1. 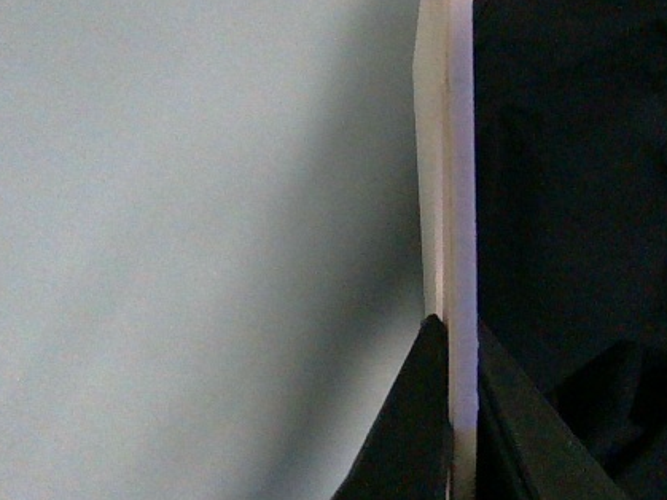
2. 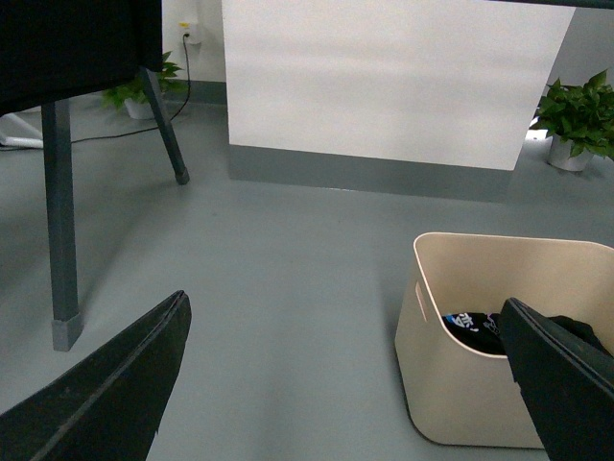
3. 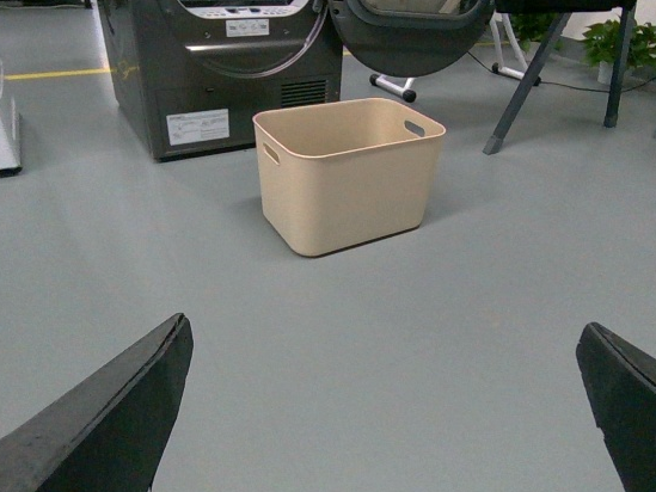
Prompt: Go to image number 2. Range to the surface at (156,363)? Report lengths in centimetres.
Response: Roughly 8.0 centimeters.

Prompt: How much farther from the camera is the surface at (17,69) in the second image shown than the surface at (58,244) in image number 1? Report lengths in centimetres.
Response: 9.4 centimeters.

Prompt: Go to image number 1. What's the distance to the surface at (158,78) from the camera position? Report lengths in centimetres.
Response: Roughly 35.1 centimeters.

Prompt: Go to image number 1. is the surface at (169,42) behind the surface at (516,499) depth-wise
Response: Yes.

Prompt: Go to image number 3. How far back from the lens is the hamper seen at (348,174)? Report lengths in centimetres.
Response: Roughly 97.2 centimeters.

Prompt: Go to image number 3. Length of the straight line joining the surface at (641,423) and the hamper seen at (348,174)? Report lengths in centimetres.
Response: Roughly 90.9 centimeters.

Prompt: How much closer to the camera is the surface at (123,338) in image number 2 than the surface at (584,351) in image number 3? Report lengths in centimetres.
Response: 2.3 centimeters.

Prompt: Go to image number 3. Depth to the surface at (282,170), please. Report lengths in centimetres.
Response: Roughly 98.4 centimeters.

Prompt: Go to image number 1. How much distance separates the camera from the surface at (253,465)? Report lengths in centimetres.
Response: Roughly 34.7 centimeters.

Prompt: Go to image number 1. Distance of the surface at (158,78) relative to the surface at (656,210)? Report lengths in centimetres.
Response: Roughly 26.2 centimeters.

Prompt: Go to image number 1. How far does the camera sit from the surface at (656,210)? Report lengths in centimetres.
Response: Roughly 26.0 centimeters.

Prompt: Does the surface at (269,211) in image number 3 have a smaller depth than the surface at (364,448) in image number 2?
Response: No.

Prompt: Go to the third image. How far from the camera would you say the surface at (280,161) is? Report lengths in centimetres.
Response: Roughly 98.3 centimeters.

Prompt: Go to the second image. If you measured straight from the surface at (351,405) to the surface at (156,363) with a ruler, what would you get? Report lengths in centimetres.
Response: Roughly 60.9 centimeters.

